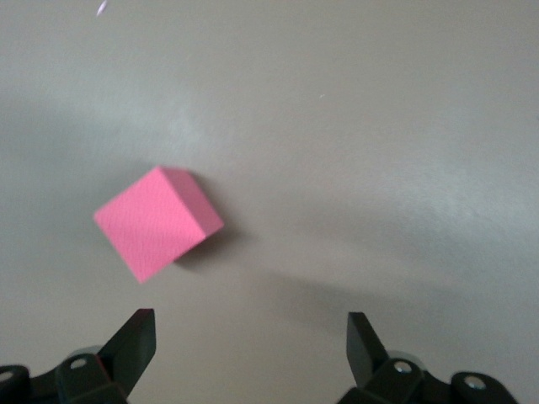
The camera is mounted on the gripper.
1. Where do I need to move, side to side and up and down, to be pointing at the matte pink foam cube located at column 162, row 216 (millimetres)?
left: 67, then up: 49
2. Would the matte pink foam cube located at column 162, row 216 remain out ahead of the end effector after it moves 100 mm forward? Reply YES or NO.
NO
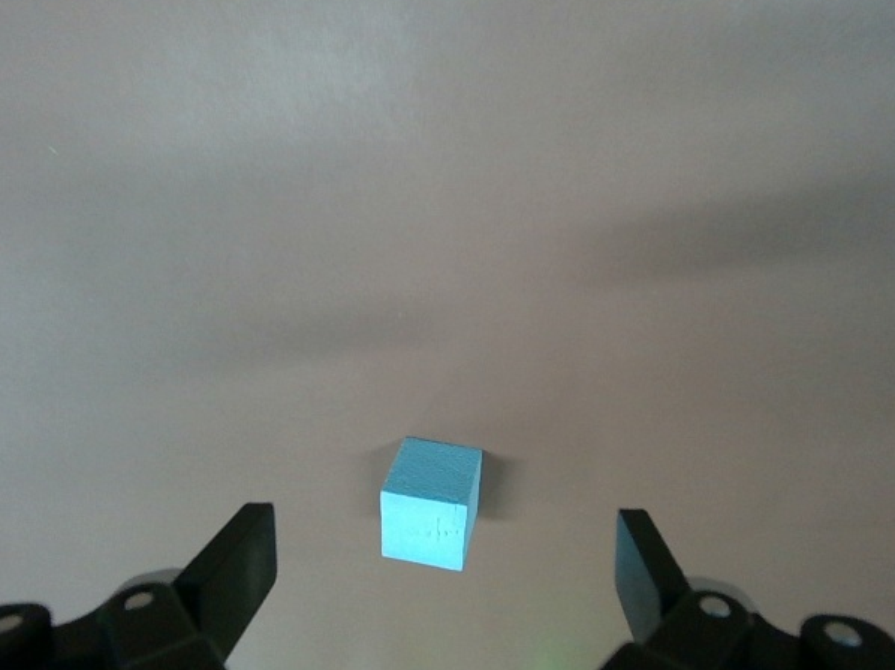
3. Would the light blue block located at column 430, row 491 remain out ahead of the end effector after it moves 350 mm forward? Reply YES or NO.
NO
